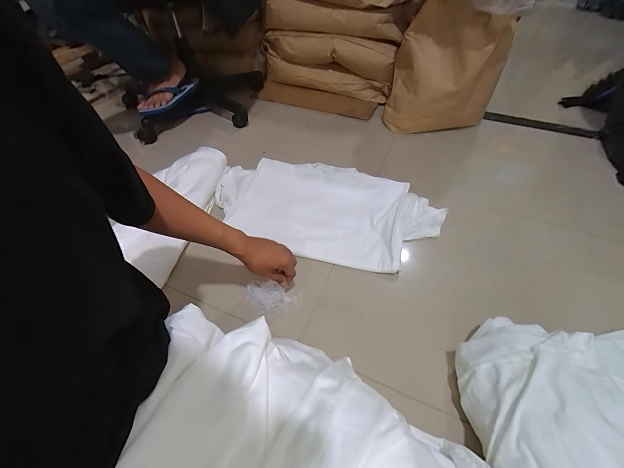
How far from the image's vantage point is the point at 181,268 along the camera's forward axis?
719 mm

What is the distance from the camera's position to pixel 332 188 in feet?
2.873

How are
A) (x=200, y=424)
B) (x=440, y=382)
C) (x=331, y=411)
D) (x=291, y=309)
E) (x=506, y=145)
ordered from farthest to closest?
(x=506, y=145), (x=291, y=309), (x=440, y=382), (x=331, y=411), (x=200, y=424)

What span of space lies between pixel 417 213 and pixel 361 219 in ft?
0.511

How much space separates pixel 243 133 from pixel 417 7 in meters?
0.763

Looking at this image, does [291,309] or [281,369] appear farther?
[291,309]

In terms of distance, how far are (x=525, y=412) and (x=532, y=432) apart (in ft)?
0.071

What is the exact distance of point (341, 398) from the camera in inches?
14.41

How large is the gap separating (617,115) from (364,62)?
969mm

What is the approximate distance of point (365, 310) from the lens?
0.658 m

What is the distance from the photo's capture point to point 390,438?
34.1 centimetres

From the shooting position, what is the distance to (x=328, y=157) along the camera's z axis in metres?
1.221

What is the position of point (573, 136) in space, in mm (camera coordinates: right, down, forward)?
(993, -369, 1101)

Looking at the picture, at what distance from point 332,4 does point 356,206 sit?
80.8 centimetres

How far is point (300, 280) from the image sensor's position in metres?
0.706

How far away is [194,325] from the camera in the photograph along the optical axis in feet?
1.237

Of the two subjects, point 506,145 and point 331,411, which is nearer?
point 331,411

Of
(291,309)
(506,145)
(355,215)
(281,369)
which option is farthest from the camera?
(506,145)

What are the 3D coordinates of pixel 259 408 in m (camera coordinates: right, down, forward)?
(-0.061, 0.202, 0.336)

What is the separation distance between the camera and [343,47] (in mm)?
1179

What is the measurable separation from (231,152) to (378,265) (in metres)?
0.812

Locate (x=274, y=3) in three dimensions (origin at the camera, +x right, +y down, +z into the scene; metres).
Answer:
(-0.146, -0.894, 1.129)

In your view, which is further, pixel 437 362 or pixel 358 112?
pixel 358 112
